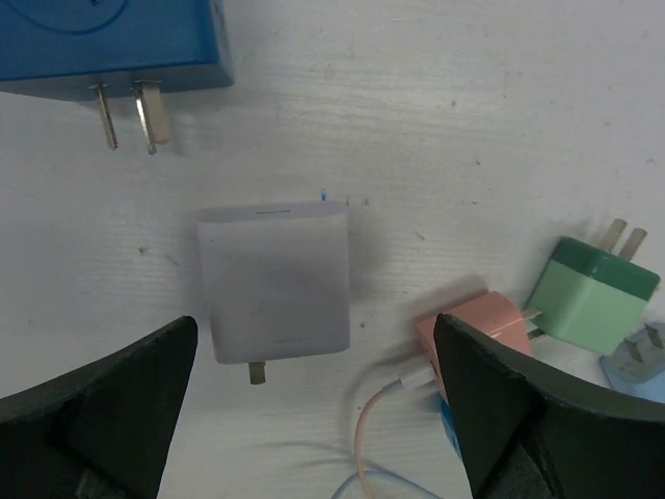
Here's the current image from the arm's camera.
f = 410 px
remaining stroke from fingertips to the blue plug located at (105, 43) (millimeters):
19
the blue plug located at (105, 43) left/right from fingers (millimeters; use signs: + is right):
-47
